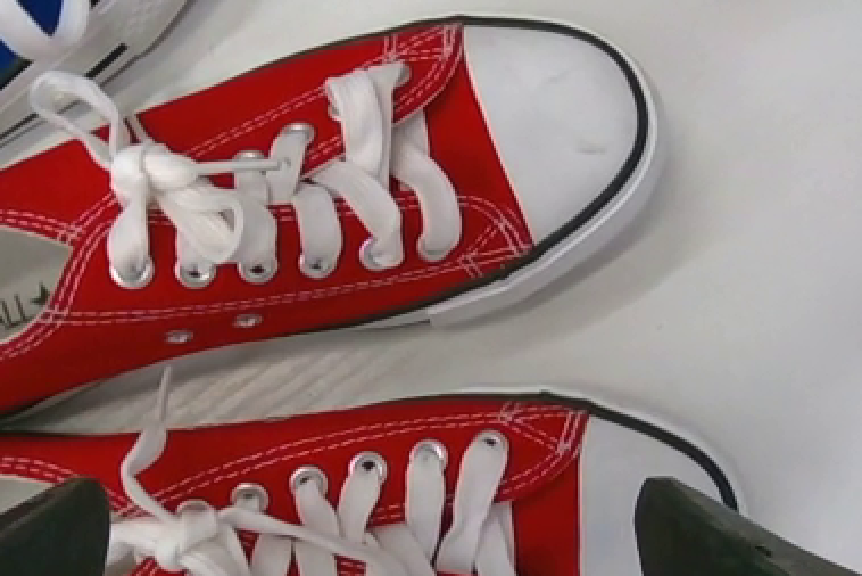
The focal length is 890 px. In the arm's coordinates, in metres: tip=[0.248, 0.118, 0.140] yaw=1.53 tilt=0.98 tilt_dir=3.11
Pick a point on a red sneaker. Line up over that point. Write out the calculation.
Red sneaker: at (419, 171)
Spot straight below the gripper: (376, 497)
Offset right in the image ≈ 0.011 m
Offset up in the image ≈ 0.086 m
Image right, in the arm's axes = (cos(yaw), sin(yaw)) = (cos(1.53), sin(1.53)) = (0.041, 0.999)
Image up, in the arm's axes = (-sin(yaw), cos(yaw)) = (-0.999, 0.041)
Move = offset right × image right + offset up × image up = 0.011 × (0.041, 0.999) + 0.086 × (-0.999, 0.041) = (-0.085, 0.015) m
Target = tip + move = (0.248, 0.118) + (-0.085, 0.015) = (0.163, 0.133) m
Length of the move = √((-0.085)² + 0.015²) = 0.086 m
Lined up before the move (within 0.02 m)? 0.086 ≥ 0.02, so no
